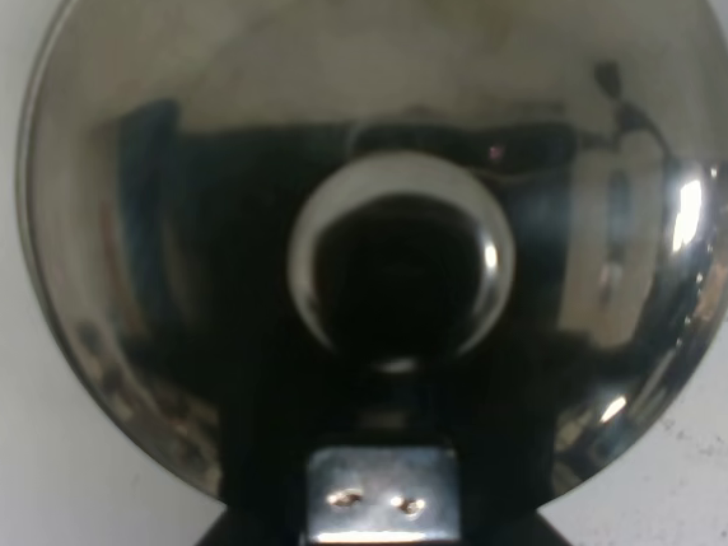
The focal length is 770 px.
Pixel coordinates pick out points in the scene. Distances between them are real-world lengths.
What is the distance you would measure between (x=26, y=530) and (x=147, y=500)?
0.098ft

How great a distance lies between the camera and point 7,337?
0.168 meters

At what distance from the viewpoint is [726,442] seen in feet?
0.538

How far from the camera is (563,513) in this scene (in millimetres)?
169

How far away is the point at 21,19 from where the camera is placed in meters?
0.155

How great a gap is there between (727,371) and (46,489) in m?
0.148

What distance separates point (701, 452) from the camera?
0.165 m

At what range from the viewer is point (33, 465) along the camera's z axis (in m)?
0.173

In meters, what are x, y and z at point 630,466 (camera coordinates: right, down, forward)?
(0.055, 0.040, 0.165)

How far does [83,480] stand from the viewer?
6.80 inches

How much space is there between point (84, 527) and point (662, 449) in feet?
0.414

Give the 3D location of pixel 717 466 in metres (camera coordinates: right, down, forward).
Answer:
(0.073, 0.040, 0.165)

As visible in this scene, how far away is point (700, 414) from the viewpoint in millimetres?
163

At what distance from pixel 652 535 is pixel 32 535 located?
0.446 feet

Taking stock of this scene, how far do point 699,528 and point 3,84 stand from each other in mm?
171

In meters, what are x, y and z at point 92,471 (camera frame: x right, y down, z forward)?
(-0.060, 0.044, 0.172)

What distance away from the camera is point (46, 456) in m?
0.172
